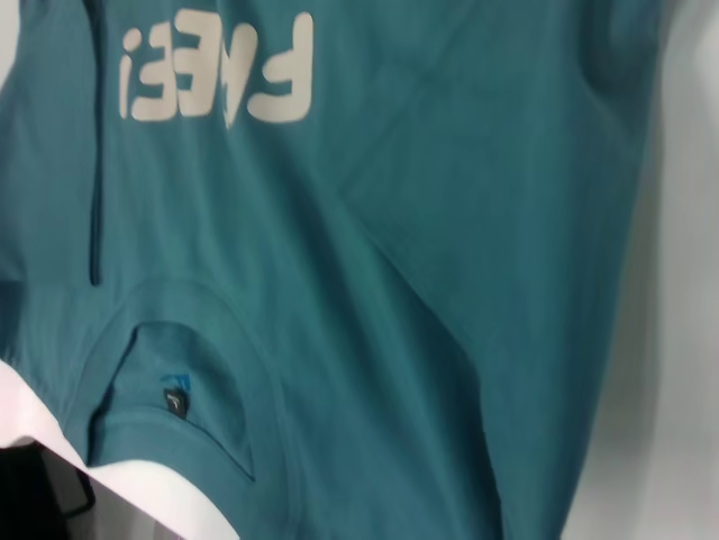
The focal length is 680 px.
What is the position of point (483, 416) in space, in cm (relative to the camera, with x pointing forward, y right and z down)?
(22.9, 4.0, 4.8)

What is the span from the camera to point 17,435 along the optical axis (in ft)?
1.61

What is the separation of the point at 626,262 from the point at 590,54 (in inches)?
2.52

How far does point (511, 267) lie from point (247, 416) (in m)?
0.15

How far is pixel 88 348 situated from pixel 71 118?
0.473 feet

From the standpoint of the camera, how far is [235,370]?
317 millimetres

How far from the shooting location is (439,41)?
24.9 cm

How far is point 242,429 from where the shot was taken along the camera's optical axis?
311 millimetres

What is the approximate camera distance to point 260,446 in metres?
0.30

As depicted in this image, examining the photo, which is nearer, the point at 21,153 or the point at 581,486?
the point at 581,486

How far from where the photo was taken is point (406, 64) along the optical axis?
25.9 cm

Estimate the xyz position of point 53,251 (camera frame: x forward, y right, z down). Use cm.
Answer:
(43.6, -19.8, -1.4)

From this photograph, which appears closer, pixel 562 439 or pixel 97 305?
pixel 562 439

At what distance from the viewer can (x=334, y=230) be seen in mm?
278

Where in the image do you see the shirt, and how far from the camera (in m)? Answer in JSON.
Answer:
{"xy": [427, 225], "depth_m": 0.249}

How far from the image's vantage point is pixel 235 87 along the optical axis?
12.69 inches

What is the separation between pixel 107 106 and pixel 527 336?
0.988 feet

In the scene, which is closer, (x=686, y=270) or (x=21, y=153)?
(x=686, y=270)
